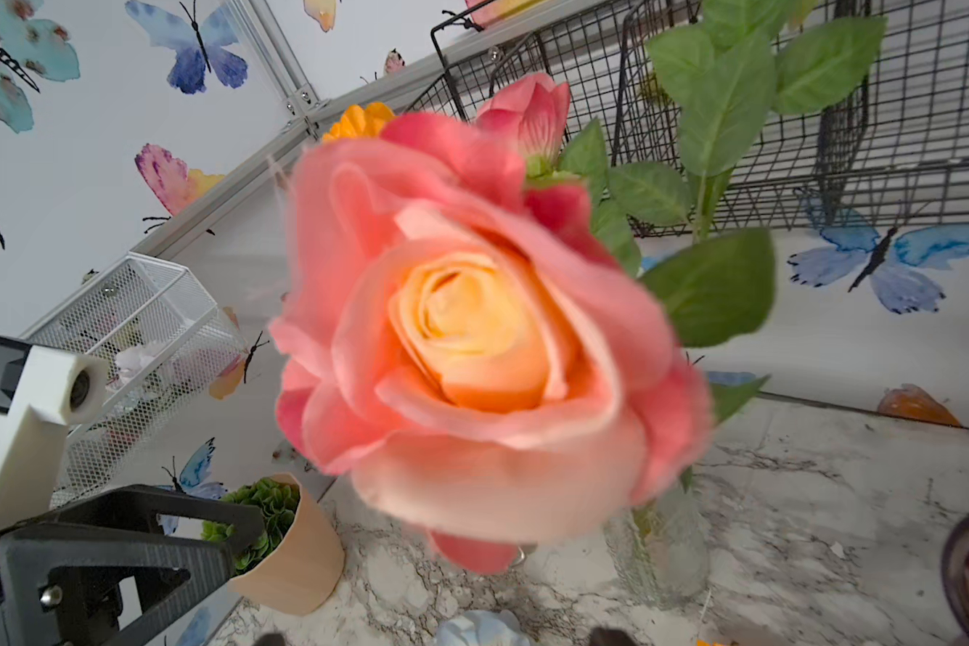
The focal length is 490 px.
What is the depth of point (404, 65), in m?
0.565
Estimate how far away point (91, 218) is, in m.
0.566
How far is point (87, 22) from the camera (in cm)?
53.5
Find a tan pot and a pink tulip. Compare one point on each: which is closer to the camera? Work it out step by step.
Tan pot: at (291, 581), depth ≈ 53.9 cm
Pink tulip: at (523, 115), depth ≈ 31.7 cm
Comparison: 31.7 < 53.9
Answer: pink tulip
